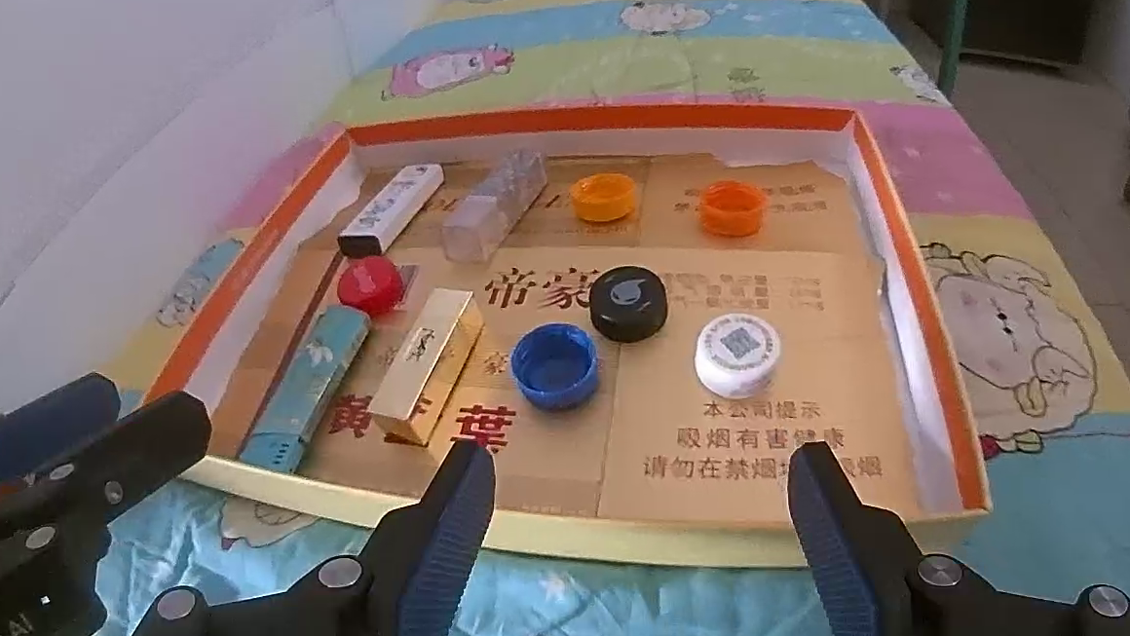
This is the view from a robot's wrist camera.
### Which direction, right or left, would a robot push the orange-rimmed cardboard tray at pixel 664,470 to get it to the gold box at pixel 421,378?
Left

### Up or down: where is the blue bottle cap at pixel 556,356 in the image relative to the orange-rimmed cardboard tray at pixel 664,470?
Up

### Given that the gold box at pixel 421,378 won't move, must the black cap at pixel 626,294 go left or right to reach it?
Left

